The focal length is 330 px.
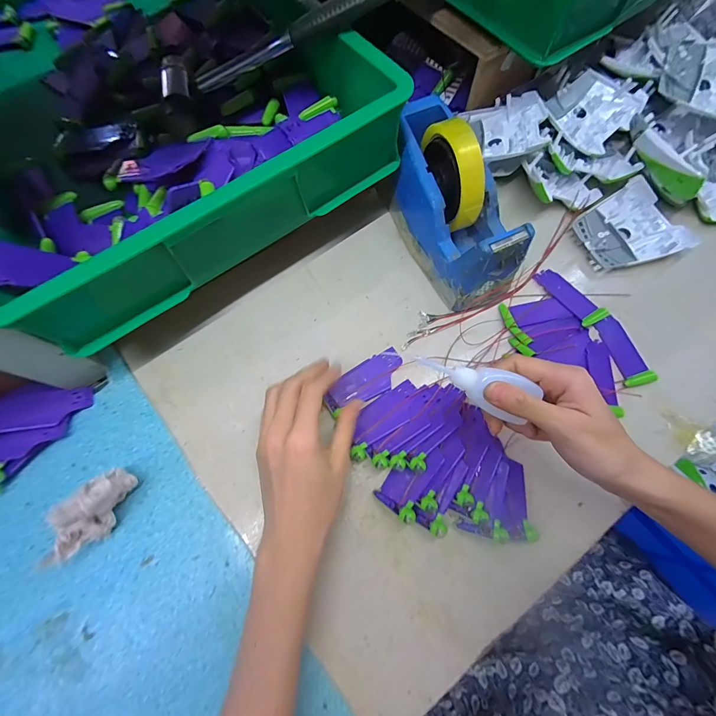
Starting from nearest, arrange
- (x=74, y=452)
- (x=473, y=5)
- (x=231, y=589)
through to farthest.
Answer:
1. (x=231, y=589)
2. (x=74, y=452)
3. (x=473, y=5)

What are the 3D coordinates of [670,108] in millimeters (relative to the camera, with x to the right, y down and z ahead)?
(368, -294, 394)

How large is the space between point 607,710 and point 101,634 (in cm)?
41.0

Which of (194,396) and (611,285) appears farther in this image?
(611,285)

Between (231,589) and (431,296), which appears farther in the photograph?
(431,296)

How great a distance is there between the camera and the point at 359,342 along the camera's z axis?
14.05 inches

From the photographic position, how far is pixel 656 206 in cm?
38.3

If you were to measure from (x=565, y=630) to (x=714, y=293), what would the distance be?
1.295 feet

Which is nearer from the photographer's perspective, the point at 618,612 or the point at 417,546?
the point at 417,546

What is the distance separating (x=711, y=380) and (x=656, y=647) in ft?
0.86

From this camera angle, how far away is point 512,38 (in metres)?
0.35

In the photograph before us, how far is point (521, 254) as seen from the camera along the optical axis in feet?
1.03

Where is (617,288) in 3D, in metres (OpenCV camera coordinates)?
(0.288, -0.077, 0.372)

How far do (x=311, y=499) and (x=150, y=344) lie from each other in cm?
24.9

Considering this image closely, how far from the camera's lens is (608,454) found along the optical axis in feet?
0.72

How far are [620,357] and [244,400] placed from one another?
0.39 metres

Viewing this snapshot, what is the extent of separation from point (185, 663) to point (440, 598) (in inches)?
8.39

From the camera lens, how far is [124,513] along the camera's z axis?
302mm

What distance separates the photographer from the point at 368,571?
0.29 meters

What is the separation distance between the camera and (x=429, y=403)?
326 millimetres

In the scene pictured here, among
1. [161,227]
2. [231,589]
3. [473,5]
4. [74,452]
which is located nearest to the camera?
[161,227]

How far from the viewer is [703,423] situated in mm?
318

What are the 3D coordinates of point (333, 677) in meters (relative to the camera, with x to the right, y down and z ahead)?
(-0.019, 0.252, 0.264)
